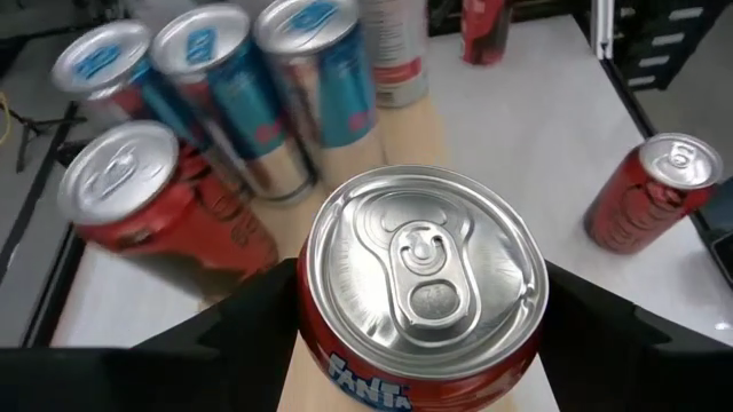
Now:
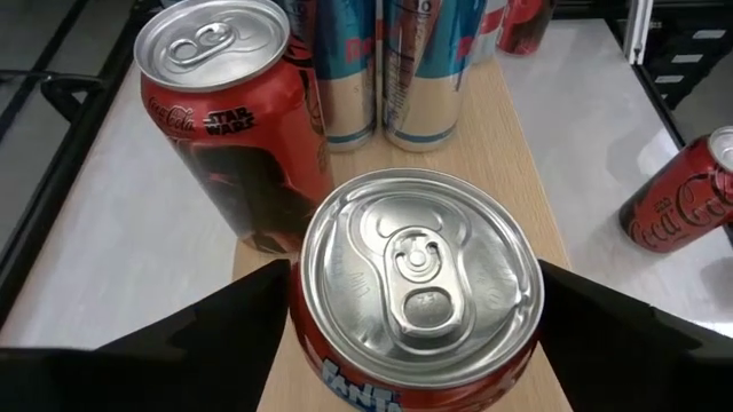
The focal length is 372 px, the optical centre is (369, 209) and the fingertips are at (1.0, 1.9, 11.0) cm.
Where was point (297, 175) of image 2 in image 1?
[215, 257]
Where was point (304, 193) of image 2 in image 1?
[230, 266]
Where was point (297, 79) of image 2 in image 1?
[189, 191]
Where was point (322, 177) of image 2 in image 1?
[246, 249]
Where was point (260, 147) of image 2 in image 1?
[173, 248]
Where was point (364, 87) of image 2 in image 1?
[291, 154]
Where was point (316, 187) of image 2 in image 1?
[242, 258]
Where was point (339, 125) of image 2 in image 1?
[277, 187]
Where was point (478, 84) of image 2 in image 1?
[408, 124]
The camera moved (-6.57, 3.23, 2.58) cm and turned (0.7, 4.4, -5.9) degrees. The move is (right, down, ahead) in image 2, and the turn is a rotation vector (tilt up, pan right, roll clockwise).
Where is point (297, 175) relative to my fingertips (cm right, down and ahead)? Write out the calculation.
Match in image 1: (215, 257)
Lens distortion: small
With the camera's turn undone = (215, 257) rotated by (-0.7, -4.4, 5.9) degrees = (176, 245)
Disparity in x = 176 - 297 = -121 px
Pixels from centre = 176 - 369 = -193 px
Depth = (focal length * move right - pixels from centre * move ahead) / disparity = (372 * (-6.57) - (-193) * 2.58) / (-121) = (-2444.04 - (-497.94)) / (-121) = -1946.1 / (-121) = 16.1 cm
Right of the camera = (x - centre x) * depth / focal length = (297 - 369) * 16.1 / 372 = -3.1 cm
Down from the camera = (y - centre y) * depth / focal length = (175 - 209) * 16.1 / 372 = -1.5 cm
From the fingertips = (right, down, depth) - fingertips = (-3.1, -1.5, 16.1) - (1.0, 1.9, 11.0) = (-4.1, -3.4, 5.1) cm
Would the fingertips close on that exact spot? no
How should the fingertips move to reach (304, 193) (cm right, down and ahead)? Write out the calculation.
Match in image 1: (230, 266)
Lens distortion: small
With the camera's turn undone = (230, 266) rotated by (-0.7, -4.4, 5.9) degrees = (191, 256)
Disparity in x = 191 - 304 = -113 px
Pixels from centre = 191 - 369 = -178 px
Depth = (focal length * move right - pixels from centre * move ahead) / disparity = (372 * (-6.57) - (-178) * 2.58) / (-113) = (-2444.04 - (-459.24)) / (-113) = -1984.8 / (-113) = 17.6 cm
Right of the camera = (x - centre x) * depth / focal length = (304 - 369) * 17.6 / 372 = -3.1 cm
Down from the camera = (y - centre y) * depth / focal length = (193 - 209) * 17.6 / 372 = -0.8 cm
From the fingertips = (right, down, depth) - fingertips = (-3.1, -0.8, 17.6) - (1.0, 1.9, 11.0) = (-4.1, -2.7, 6.6) cm
Would the fingertips close on that exact spot? no
